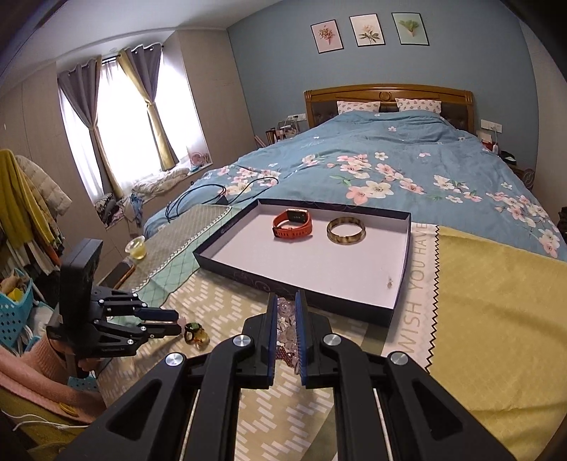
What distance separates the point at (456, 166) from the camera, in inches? From the viewpoint of this photo, the point at (456, 166) is 28.8 inches away.
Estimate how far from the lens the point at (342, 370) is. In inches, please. The distance from the camera to the point at (342, 370) is 2.3 inches.
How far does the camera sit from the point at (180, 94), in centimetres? From the lens, the point at (180, 94) is about 210.2 centimetres away.
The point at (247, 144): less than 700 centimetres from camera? Yes
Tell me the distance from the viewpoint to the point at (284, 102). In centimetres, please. The point at (284, 102) sits 240.4 centimetres from the camera.
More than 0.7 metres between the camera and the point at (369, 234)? No
